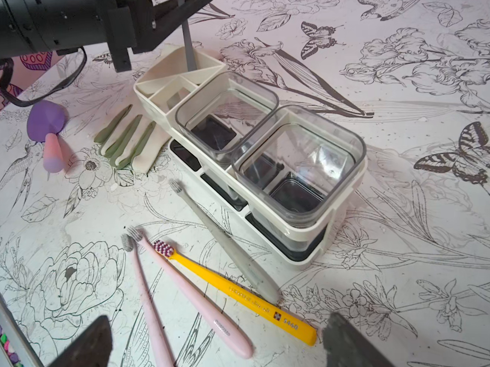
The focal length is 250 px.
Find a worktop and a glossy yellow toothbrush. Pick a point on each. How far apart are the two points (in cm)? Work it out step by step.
Worktop: at (448, 238), depth ~ 23.4 cm
Glossy yellow toothbrush: at (238, 292), depth ~ 24.5 cm
Offset in the image plane ~ 20.1 cm
Depth offset = 24.5 - 23.4 = 1.1 cm
Straight-line distance = sqrt(offset in the image plane**2 + depth offset**2) = sqrt(20.1**2 + 1.1**2) = 20.1 cm
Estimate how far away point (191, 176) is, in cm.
33.3
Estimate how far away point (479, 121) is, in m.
0.283
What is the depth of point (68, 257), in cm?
32.0
